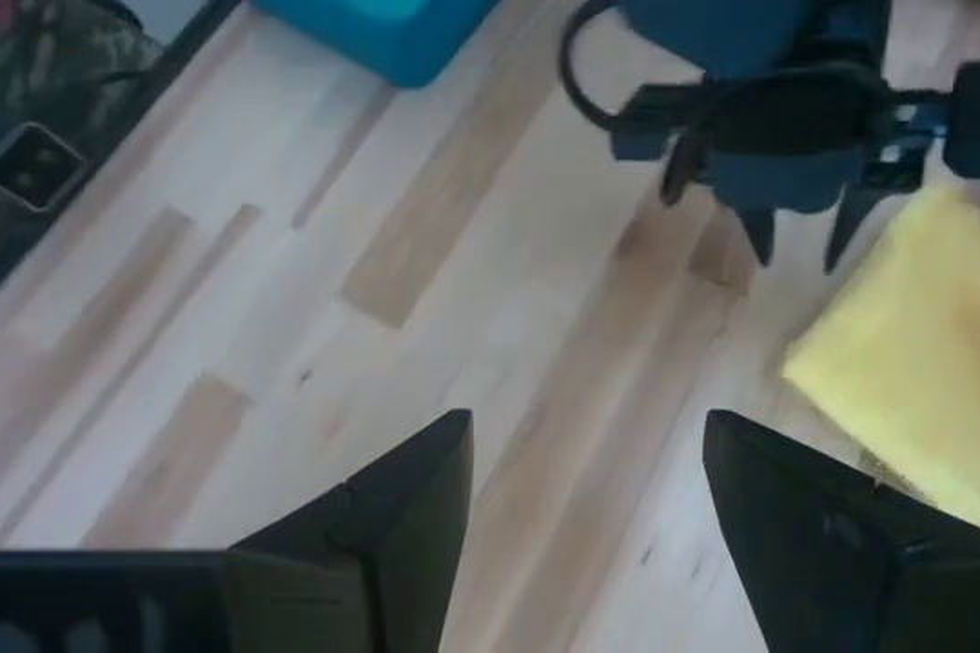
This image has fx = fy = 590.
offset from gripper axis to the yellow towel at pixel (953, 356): right 232 mm, then down 76 mm
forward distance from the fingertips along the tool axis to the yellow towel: 216 mm
